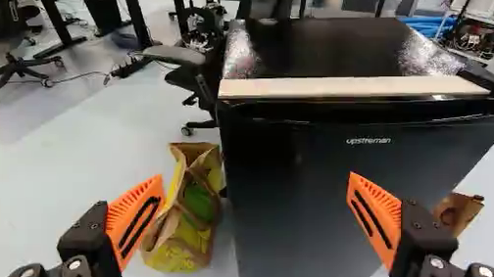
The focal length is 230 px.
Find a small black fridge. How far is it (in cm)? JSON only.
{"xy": [325, 99], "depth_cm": 34.3}
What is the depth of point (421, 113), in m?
0.343
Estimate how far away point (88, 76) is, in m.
2.038
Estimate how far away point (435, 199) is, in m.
0.491
